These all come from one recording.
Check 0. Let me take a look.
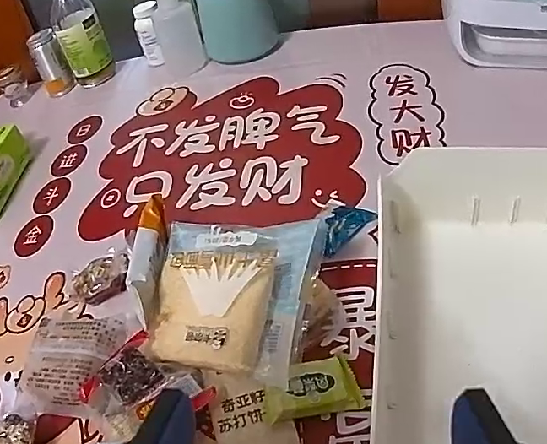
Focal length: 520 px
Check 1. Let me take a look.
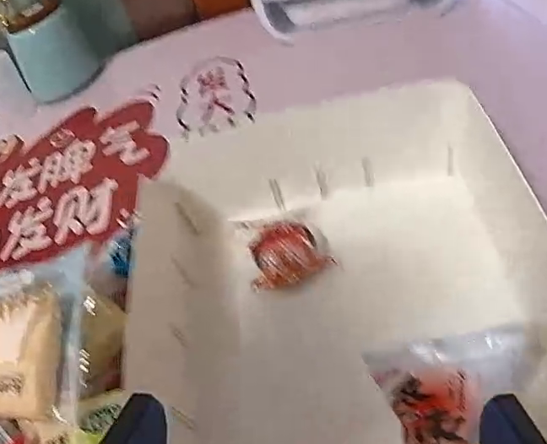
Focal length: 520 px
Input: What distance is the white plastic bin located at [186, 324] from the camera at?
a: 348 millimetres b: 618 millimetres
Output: a
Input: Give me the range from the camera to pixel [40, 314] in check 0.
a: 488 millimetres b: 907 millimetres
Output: a
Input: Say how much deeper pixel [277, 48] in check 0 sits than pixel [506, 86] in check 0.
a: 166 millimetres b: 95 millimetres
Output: a
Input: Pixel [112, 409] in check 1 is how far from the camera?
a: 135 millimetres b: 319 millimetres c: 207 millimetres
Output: b
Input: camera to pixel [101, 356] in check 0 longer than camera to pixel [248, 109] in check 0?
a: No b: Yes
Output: a
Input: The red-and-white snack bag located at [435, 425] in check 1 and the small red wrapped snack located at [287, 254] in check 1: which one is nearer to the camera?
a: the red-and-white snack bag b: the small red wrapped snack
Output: a
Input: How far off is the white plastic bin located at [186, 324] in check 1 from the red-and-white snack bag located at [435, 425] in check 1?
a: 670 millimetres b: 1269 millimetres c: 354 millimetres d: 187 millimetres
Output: d
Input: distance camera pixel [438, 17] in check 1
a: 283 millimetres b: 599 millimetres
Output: b
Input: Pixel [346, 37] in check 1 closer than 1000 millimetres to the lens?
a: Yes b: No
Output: a
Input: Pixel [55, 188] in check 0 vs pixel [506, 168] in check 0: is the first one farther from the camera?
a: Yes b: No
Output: a
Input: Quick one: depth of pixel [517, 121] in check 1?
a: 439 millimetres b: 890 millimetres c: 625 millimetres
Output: a
